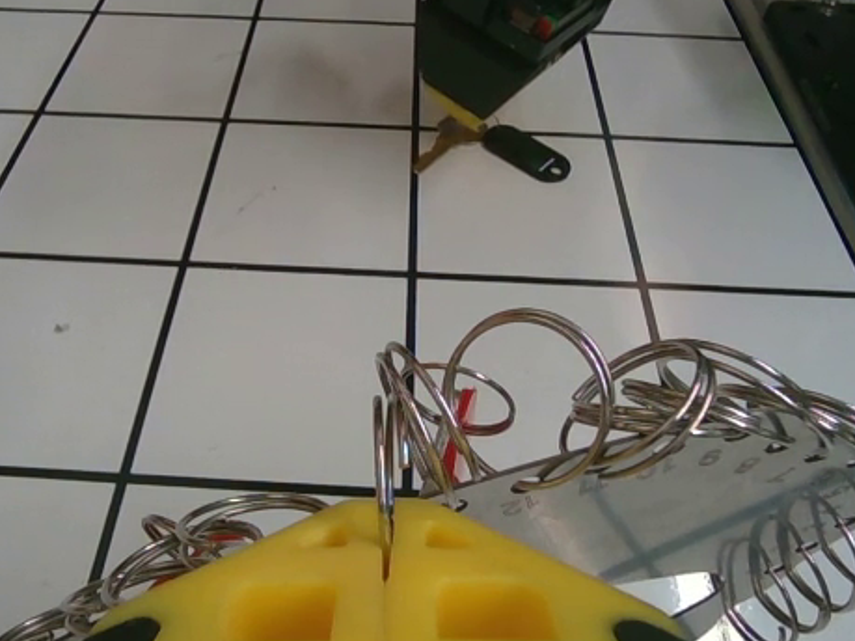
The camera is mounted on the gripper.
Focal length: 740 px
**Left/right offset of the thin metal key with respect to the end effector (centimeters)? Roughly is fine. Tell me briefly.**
Looks like 4 cm to the right.

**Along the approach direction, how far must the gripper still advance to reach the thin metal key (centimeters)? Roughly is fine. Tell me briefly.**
About 30 cm, forward only.

